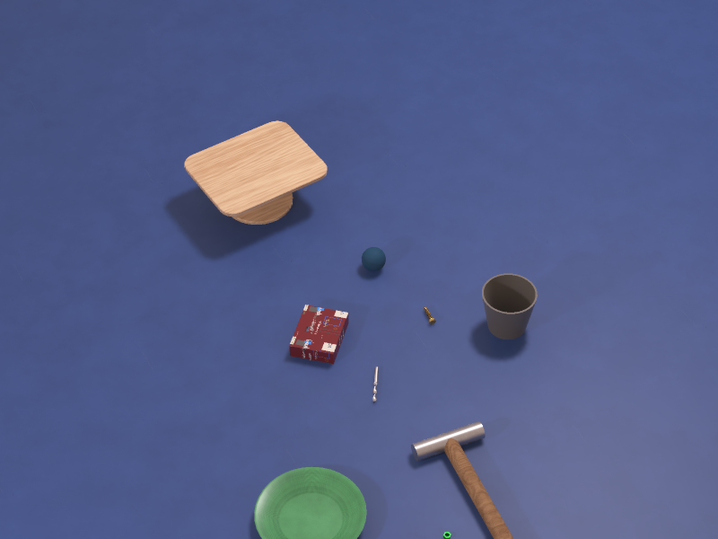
What distance is pixel [494, 289] from the camera at?

2.44m

Tell me how far into the scene the cup seen at [508, 304] sits, measured from the camera.

2.46m

Please report the distance between the lens and the box seen at [319, 334].

2.41m

What depth does the camera see the plate seen at [310, 506] at?

2.21m

Give me the depth of the hammer seen at [465, 471].

2.22m

please estimate depth for pixel [264, 357]

2.42m

